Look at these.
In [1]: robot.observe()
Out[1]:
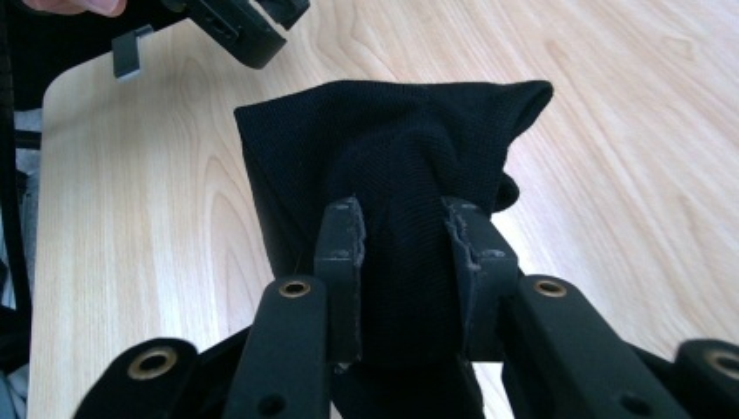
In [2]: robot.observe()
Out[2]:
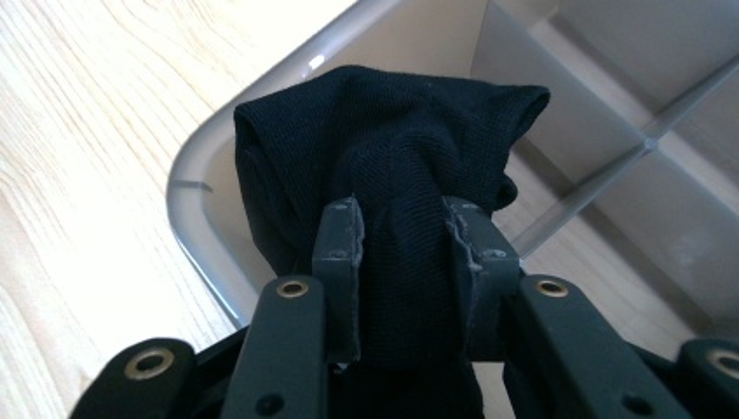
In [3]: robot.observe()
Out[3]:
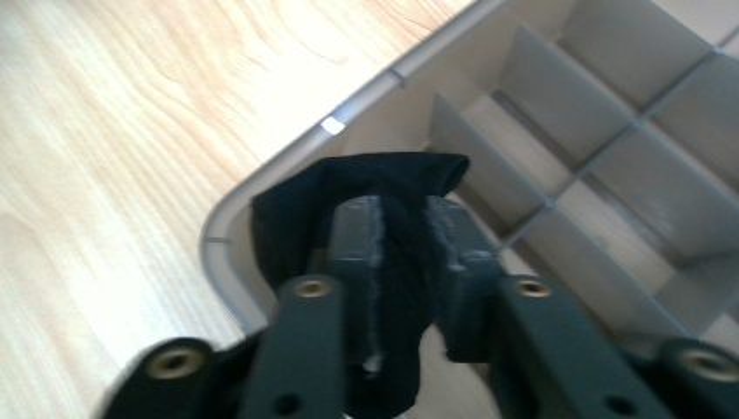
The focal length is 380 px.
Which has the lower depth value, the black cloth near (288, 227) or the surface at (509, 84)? The black cloth near (288, 227)
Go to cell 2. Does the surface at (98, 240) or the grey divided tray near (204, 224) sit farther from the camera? The surface at (98, 240)
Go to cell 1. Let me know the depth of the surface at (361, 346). About 8.5cm
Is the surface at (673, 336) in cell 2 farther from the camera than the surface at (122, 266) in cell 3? No
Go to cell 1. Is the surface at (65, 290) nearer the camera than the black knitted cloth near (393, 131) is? No
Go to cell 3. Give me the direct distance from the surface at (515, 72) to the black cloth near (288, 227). About 16.8cm
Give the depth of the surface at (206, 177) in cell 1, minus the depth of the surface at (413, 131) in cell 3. 3.7cm
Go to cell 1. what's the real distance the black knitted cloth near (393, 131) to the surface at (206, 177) About 17.7cm
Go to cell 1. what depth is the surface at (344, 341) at About 7.6cm
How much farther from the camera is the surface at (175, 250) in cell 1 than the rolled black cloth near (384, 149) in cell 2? 13.2cm
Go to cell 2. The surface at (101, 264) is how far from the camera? About 17.9cm
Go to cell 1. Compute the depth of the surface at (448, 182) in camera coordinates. About 9.8cm
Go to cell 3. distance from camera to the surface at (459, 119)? About 18.1cm
